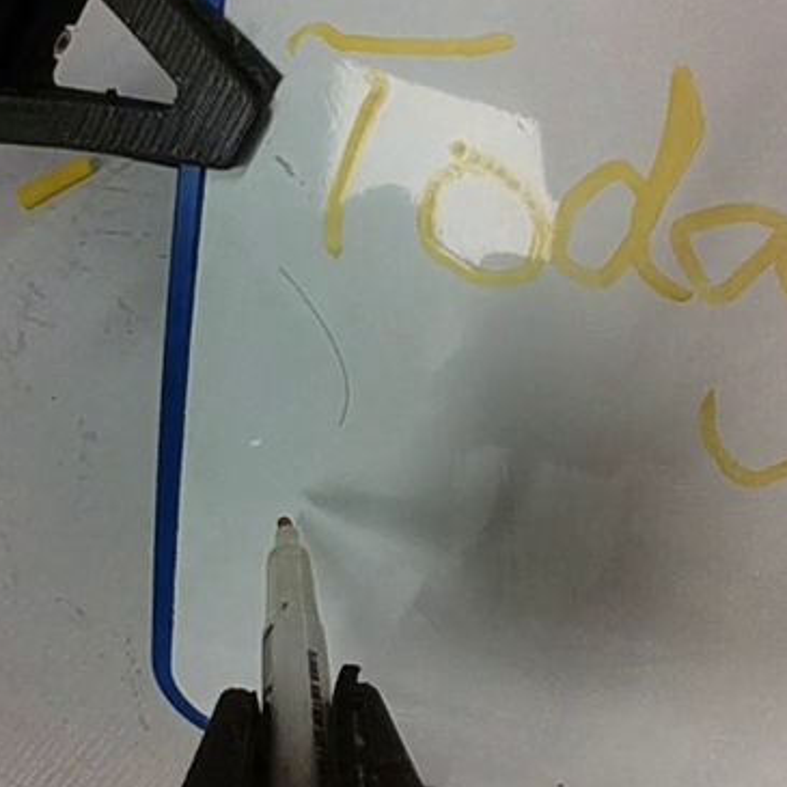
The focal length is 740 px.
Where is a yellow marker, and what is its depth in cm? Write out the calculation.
Pixel: (44, 188)
Opposite edges: (18, 202), (92, 165)
Span in the image = √((92 − 18)² + (202 − 165)²) = 83 px
Physical span ≈ 4.4 cm
Distance from the camera = focal length × physical span ÷ span in the image = 740 × 4.4 ÷ 83 = 39.2 cm
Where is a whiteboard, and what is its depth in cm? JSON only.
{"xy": [585, 300], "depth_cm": 12.0}
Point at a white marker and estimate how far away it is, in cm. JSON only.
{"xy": [294, 637], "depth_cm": 10.2}
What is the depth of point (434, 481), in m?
0.142
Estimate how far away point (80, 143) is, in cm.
13.2
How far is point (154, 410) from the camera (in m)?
0.288
